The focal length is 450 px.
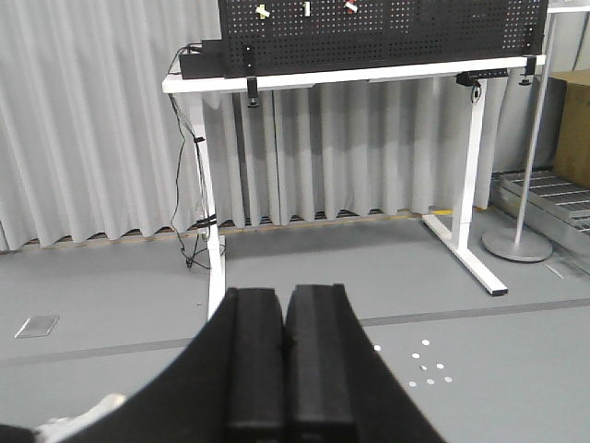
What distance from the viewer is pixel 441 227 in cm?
216.3

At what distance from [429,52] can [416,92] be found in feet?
2.53

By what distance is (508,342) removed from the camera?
1.45 m

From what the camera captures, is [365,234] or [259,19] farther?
[365,234]

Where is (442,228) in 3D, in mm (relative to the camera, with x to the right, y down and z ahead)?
(741, 121, 2151)

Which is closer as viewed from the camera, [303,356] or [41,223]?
[303,356]

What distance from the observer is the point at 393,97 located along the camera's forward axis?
2098mm

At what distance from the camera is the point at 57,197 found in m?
2.14

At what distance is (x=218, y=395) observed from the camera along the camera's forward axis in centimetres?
7.3

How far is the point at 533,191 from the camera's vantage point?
2.08m

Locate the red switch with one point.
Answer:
[351, 6]

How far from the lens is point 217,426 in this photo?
66 mm

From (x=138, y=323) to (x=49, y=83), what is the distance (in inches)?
43.09

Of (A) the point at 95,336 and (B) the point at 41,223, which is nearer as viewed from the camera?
(A) the point at 95,336

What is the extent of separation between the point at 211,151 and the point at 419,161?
1.01 meters

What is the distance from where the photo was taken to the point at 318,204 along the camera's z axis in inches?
90.76

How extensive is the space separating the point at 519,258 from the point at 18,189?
2181mm

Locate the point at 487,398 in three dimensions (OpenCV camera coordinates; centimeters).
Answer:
(55.1, 53.3, 125.7)
